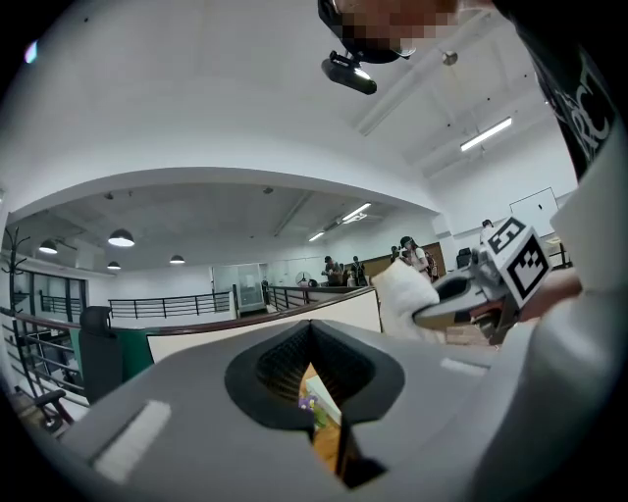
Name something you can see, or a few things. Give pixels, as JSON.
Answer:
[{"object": "ceiling", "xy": [245, 118]}]

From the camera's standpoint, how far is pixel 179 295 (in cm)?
305.9

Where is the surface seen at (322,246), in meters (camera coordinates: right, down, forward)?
(0.276, -0.130, 5.171)

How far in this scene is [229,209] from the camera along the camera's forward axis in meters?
2.81

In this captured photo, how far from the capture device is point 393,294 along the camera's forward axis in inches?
7.36

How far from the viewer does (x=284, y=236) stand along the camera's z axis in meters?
4.76

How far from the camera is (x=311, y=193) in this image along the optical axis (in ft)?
10.25

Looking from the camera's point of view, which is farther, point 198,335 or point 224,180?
point 224,180

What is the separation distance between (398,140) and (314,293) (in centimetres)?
335.7

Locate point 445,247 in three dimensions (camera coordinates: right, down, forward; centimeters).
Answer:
(351.1, -7.3, 319.5)

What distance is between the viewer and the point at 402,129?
207.4 cm

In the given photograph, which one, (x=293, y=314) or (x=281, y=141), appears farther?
(x=281, y=141)

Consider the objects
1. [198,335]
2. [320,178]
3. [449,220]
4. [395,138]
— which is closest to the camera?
[198,335]

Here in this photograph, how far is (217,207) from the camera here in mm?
2641

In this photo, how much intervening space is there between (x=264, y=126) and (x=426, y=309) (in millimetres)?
1800

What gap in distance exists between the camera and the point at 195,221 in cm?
282.9

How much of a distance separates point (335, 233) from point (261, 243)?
2477 mm

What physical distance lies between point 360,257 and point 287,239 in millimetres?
2484
